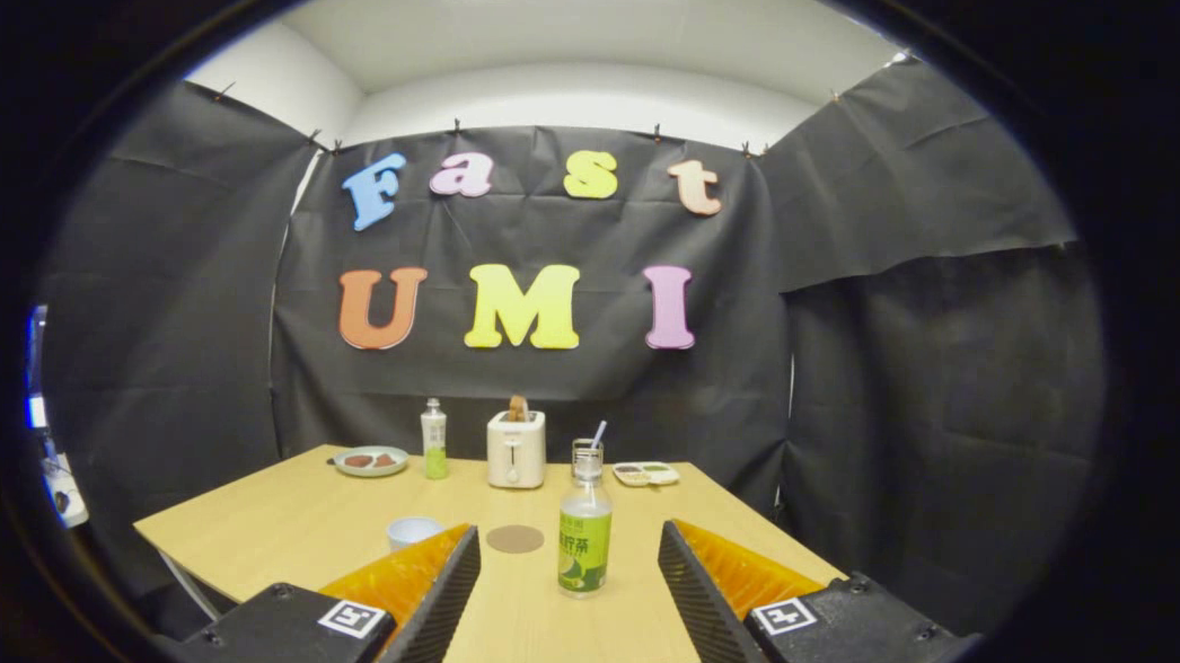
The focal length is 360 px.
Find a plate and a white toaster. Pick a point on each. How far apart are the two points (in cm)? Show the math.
Plate: at (373, 451), depth ~ 91.2 cm
White toaster: at (513, 436), depth ~ 76.0 cm
Offset in the image plane ~ 45.1 cm
Depth offset = 91.2 - 76.0 = 15.2 cm
Total distance = sqrt(offset in the image plane**2 + depth offset**2) = sqrt(45.1**2 + 15.2**2) = 47.6 cm
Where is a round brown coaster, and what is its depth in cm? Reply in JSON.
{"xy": [509, 538], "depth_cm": 52.9}
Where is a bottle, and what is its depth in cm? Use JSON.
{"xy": [584, 536], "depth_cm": 36.7}
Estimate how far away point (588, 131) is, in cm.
109.0
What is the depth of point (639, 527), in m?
0.581
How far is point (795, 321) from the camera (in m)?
1.048
